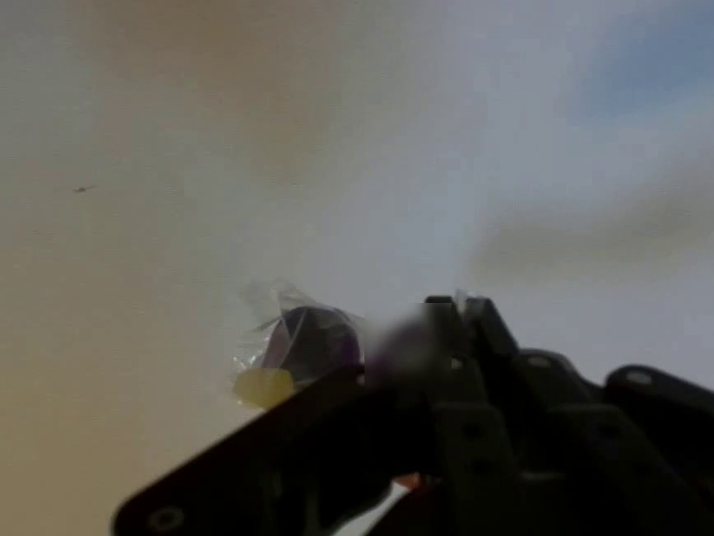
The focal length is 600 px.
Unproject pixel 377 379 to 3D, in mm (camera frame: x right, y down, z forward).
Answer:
(4, 22, 119)

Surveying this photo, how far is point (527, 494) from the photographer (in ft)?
0.292

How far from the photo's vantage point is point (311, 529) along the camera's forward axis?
0.344 ft

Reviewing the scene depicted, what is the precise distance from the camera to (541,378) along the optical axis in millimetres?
122

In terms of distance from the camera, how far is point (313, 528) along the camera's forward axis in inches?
4.16

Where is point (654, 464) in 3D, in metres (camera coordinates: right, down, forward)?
(0.044, 0.029, 0.089)

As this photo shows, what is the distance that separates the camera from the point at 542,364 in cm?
12.7

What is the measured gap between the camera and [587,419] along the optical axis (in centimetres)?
10.0

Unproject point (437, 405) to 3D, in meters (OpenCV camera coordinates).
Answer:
(0.014, 0.025, 0.109)

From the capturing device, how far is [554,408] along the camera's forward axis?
10.6 cm

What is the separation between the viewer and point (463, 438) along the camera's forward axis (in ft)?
0.311

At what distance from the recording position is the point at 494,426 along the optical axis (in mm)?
98
